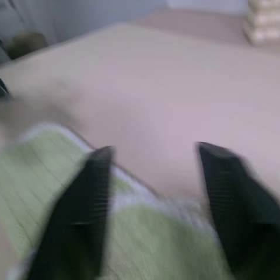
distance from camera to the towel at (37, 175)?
25.1 cm
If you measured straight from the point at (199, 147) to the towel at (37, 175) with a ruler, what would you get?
20.5 cm
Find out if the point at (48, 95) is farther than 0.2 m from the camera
yes
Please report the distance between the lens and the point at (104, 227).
7.4 cm
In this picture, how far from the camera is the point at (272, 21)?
42.6 cm
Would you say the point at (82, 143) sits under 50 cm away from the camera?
yes
